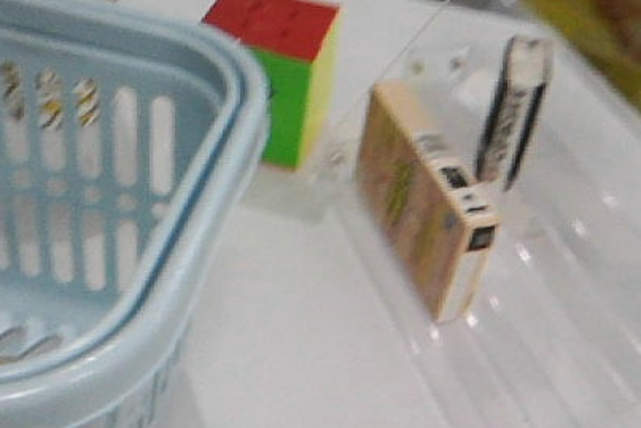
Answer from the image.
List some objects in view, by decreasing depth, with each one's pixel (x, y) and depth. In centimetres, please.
orange cardboard box: [431, 210]; 49.6 cm
black packet: [524, 75]; 45.7 cm

